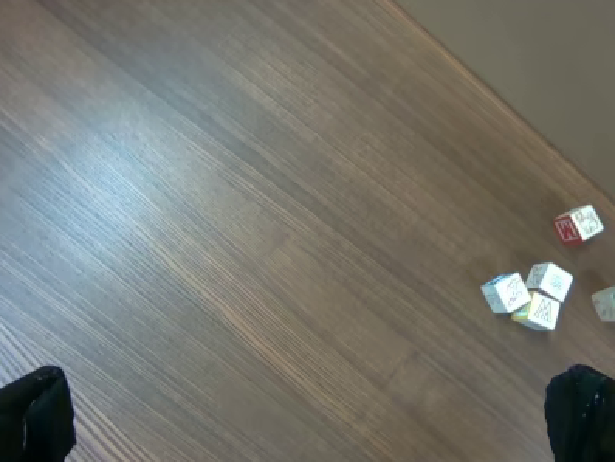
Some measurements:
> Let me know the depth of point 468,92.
56.0 cm
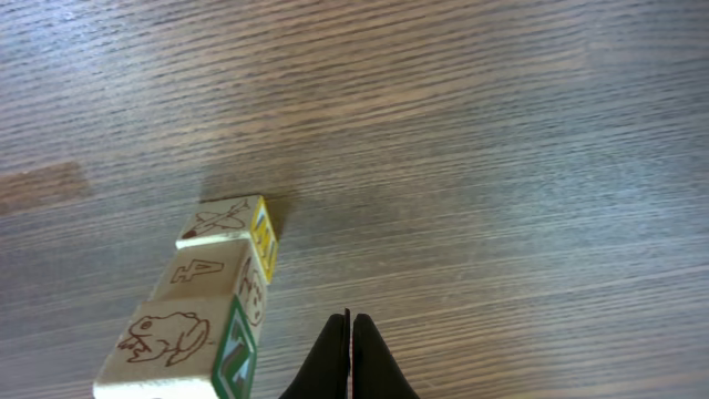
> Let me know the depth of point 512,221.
17.8 cm
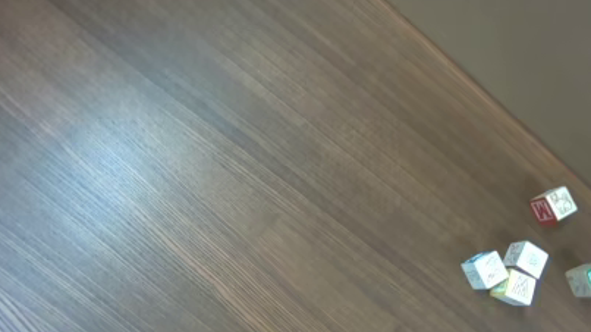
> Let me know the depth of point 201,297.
45.0 cm
